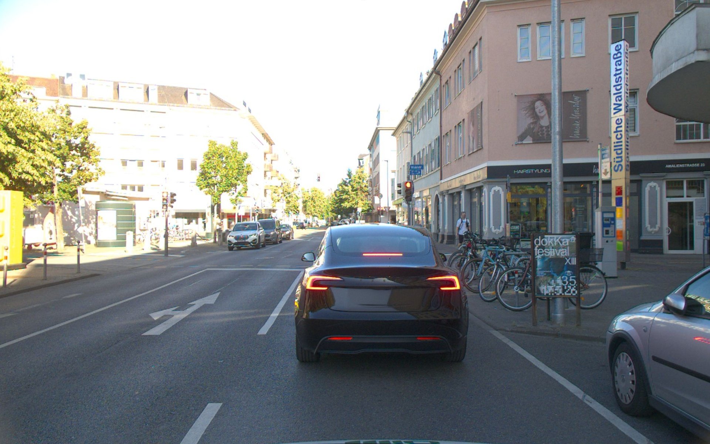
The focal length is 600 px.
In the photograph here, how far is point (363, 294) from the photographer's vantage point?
5728 mm

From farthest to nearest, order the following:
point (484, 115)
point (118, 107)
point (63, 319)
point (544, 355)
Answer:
point (118, 107) → point (484, 115) → point (63, 319) → point (544, 355)

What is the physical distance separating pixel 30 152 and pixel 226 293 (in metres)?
13.6

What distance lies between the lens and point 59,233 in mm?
33270

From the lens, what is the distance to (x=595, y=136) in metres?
26.0

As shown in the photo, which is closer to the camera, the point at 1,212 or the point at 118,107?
the point at 1,212

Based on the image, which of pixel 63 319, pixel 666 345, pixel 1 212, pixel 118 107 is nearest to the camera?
pixel 666 345

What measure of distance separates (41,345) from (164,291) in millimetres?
5952

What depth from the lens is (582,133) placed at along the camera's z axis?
26.1 metres

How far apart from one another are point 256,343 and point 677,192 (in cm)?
2329

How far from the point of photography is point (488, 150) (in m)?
27.5

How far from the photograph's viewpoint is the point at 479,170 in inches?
1137

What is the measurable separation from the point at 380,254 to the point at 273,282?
30.6 feet

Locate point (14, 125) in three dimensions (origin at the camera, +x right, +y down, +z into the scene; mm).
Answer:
(-11329, -2887, 19521)

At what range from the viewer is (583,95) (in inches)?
1029

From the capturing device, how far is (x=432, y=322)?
5.71 metres

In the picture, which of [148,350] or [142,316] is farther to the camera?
[142,316]

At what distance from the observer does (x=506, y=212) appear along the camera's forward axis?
1075 inches

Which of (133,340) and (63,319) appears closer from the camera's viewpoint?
(133,340)

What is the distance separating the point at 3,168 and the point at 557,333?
19.4m

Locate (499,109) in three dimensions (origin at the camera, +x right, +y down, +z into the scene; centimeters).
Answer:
(635, -475, 2730)

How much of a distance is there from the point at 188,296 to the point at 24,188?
12.4 metres

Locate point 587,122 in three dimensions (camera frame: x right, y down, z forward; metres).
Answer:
(9.90, -3.99, 26.07)
